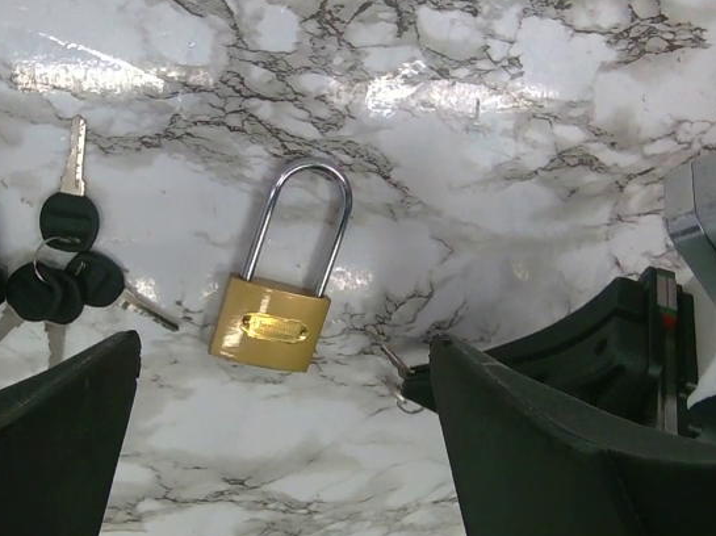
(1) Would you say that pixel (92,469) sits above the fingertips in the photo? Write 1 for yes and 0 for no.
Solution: 0
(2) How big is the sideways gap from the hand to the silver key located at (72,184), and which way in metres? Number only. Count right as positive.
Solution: -0.105
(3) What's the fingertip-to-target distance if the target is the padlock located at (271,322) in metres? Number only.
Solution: 0.124
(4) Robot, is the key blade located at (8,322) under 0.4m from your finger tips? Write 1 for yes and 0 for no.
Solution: 1
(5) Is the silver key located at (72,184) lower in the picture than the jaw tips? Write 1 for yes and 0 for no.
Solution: 0
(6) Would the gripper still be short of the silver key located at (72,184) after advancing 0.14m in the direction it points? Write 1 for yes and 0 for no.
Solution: 0
